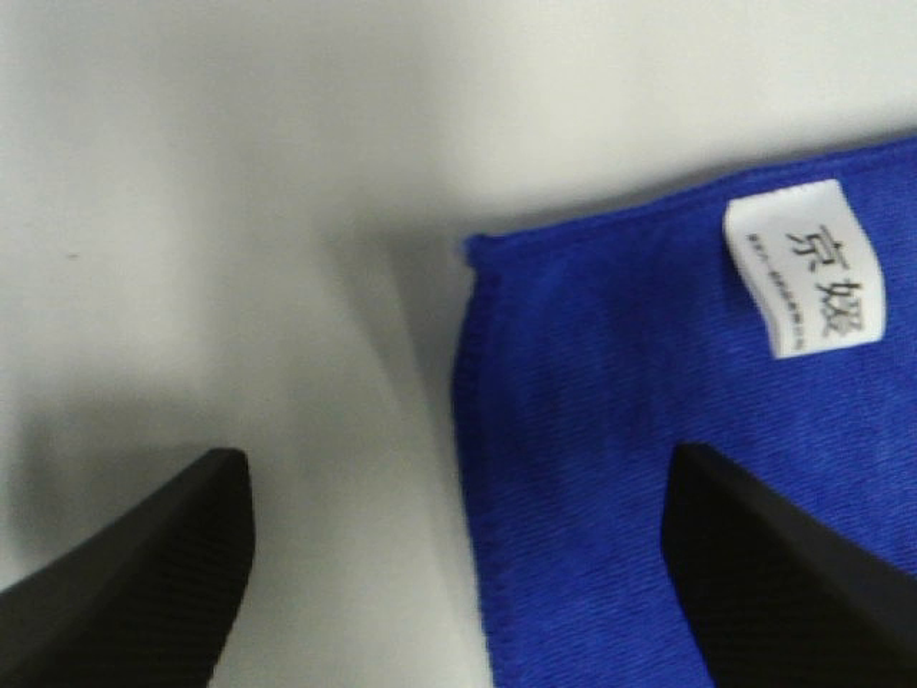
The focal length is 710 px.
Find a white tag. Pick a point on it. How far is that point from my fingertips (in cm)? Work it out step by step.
Where the fingertips would meet: at (455, 498), depth ≈ 12.1 cm
White tag: at (800, 250), depth ≈ 13.6 cm
Forward = object depth - fingertip depth = 13.6 - 12.1 = 1.5 cm
Right of the fingertips ≈ 6.6 cm
Down from the fingertips ≈ -4.4 cm
Straight-line distance = sqrt(forward^2 + right^2 + down^2) = sqrt(1.5^2 + 6.6^2 + (-4.4)^2) = 8.1 cm
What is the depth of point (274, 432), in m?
0.128
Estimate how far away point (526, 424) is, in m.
0.137
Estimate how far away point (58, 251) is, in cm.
11.7
